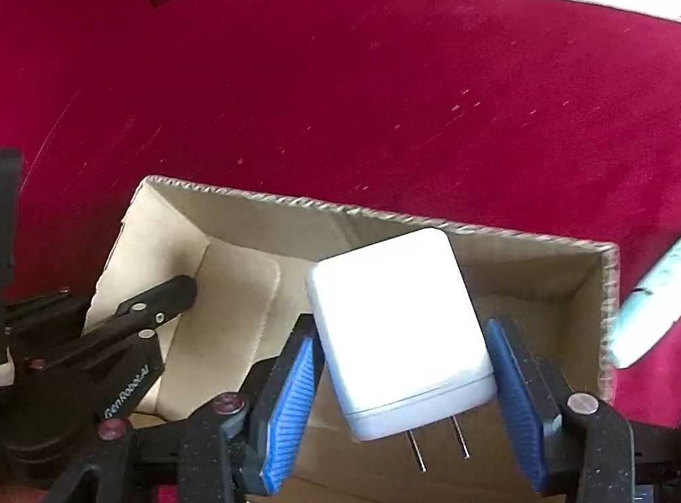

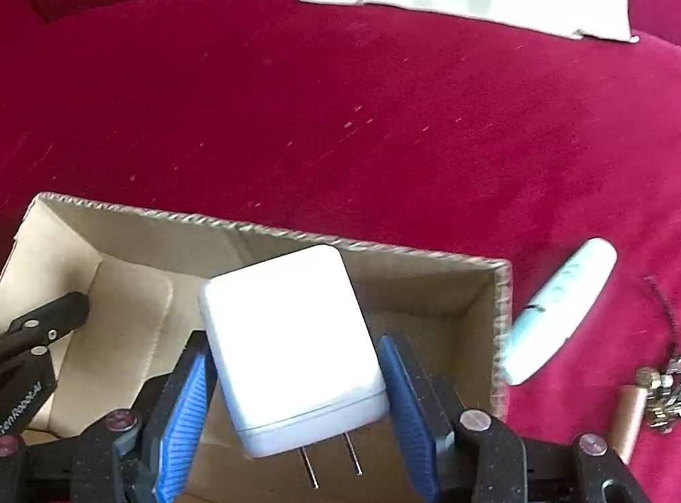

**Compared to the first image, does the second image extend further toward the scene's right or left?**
Right.

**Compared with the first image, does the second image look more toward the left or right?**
Right.

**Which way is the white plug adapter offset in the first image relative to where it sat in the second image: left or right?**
Right.

